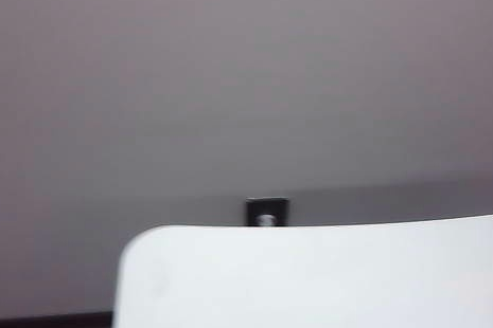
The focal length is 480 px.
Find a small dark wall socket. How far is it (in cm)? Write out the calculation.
Location: (265, 212)
Edge pixels: (246, 211), (287, 211)
Size in pixels = 287 - 246 = 41 px
Physical size ≈ 8.4 cm
Depth = focal length * physical size / size in pixels = 480 * 8.4 / 41 = 98.3 cm
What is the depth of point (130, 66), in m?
0.72
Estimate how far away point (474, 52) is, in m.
0.77
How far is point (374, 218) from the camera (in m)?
1.02
